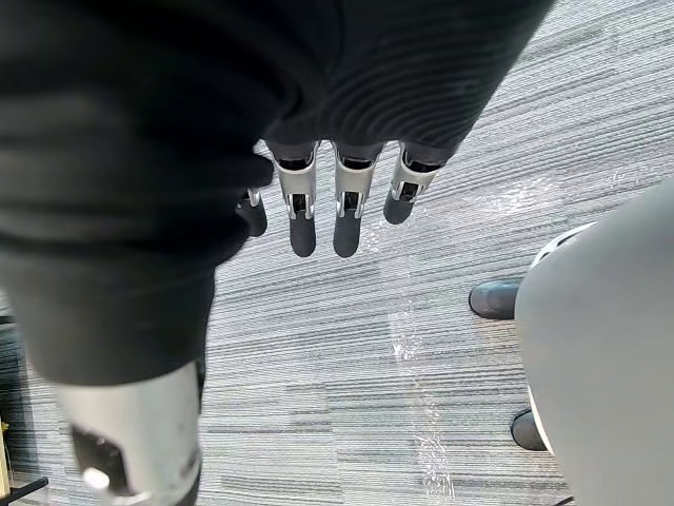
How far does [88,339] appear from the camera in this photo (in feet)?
0.157

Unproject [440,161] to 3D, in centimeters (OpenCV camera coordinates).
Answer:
(3.8, -3.5, 10.8)

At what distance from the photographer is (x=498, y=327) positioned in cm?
52.0

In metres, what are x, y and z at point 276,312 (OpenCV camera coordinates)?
(-0.114, 0.105, 0.701)

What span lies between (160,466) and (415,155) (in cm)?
10.4

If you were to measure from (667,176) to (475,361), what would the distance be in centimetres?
38.1

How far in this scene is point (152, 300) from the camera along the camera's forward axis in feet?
0.162

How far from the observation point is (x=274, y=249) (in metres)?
0.704

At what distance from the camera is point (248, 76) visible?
4.4 cm

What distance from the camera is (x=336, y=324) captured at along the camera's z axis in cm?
64.2

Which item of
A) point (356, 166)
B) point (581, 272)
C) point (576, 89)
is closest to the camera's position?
point (356, 166)

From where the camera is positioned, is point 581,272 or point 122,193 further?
point 581,272

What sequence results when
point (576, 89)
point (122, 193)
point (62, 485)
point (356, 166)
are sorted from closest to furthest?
point (122, 193) → point (356, 166) → point (576, 89) → point (62, 485)

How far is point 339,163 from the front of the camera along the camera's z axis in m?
0.121

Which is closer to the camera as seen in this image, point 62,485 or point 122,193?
point 122,193

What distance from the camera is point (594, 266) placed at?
0.543 ft

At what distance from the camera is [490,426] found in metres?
0.526

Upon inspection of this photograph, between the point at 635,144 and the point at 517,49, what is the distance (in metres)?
0.592

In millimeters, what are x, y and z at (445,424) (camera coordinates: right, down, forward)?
(206, 278, 555)

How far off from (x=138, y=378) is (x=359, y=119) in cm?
6.4

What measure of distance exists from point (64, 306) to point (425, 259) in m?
0.566

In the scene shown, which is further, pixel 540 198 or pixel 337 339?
pixel 337 339

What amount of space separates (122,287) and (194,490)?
0.050 m
